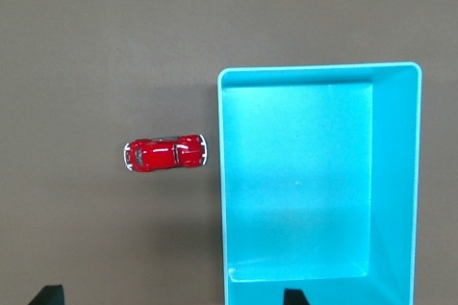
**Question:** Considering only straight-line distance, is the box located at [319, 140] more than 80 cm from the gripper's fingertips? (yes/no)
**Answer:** no

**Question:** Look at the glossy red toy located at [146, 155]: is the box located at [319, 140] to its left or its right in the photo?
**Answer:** right

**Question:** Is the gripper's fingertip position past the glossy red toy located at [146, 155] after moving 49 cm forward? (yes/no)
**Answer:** yes

